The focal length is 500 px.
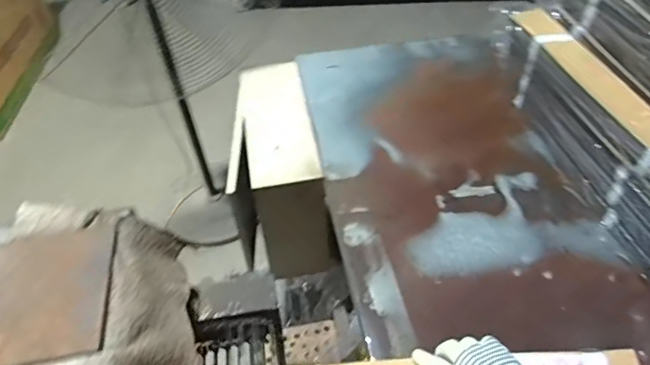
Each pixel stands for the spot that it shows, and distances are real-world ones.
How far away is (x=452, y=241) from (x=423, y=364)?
1.495ft

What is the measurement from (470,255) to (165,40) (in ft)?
3.661

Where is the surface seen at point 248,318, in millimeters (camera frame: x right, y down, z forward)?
(-150, 265, 976)

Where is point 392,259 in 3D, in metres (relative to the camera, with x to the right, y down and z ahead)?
(0.133, 0.152, 0.989)

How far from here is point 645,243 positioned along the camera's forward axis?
938 mm

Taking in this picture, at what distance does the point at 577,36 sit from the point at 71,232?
1.111 m

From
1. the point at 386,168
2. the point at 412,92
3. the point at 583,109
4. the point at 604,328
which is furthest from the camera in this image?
the point at 412,92

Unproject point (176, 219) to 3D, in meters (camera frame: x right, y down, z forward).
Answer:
(-0.618, 0.153, 2.080)

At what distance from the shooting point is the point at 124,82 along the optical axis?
1808 mm

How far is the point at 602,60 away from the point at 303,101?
0.740 metres

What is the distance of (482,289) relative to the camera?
948mm

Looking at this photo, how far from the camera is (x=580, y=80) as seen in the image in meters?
1.027

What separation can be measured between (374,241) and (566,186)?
19.00 inches

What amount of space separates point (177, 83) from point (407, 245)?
101.2 centimetres

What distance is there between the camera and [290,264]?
4.812 ft

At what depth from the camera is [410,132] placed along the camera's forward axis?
130.1 cm

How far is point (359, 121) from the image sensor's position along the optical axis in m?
1.262

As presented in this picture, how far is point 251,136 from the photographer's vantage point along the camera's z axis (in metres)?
1.290

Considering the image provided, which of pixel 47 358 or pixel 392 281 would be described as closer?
pixel 47 358

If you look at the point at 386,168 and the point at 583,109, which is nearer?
the point at 583,109

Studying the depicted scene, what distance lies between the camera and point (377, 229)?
3.442 ft

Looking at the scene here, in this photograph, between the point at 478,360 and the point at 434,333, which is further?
the point at 434,333

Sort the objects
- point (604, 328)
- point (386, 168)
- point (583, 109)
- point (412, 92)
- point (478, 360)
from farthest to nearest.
point (412, 92) > point (386, 168) > point (583, 109) > point (604, 328) > point (478, 360)
